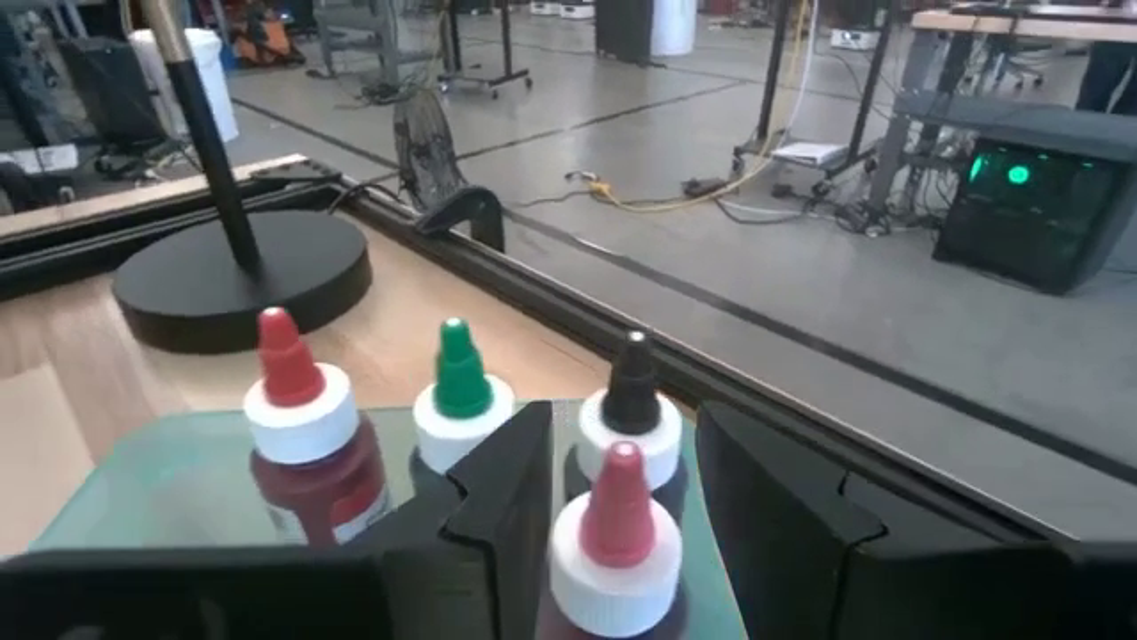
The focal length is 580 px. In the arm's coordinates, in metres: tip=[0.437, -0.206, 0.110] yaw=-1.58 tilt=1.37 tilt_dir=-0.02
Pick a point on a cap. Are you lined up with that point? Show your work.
Cap: at (619, 482)
Where the gripper would land if lowered straight down: (622, 451)
Gap right in the picture ≈ 0.000 m
Gap up in the picture ≈ -0.004 m
Picture right, in the arm's axes = (cos(yaw), sin(yaw)) = (cos(-1.58), sin(-1.58)) = (-0.009, -1.000)
Picture up, in the arm's axes = (-sin(yaw), cos(yaw)) = (1.000, -0.009)
Move = gap right × picture right + gap up × picture up = 0.000 × (-0.009, -1.000) + (-0.004) × (1.000, -0.009) = (-0.004, 0.000) m
New position = tip + move = (0.437, -0.206) + (-0.004, 0.000) = (0.433, -0.206) m
Distance to move = √((-0.004)² + 0.000²) = 0.004 m
Lined up (within 0.02 m)? 0.004 < 0.02, so yes
